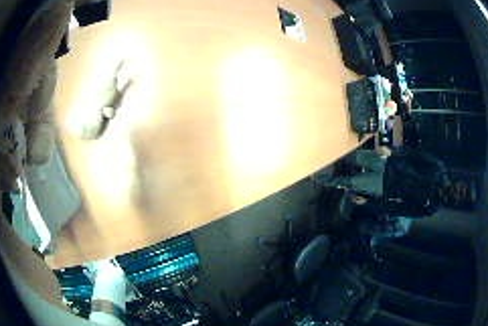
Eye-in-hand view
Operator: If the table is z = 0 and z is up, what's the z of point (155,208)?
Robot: 0.0 centimetres
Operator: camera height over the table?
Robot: 39.1 centimetres
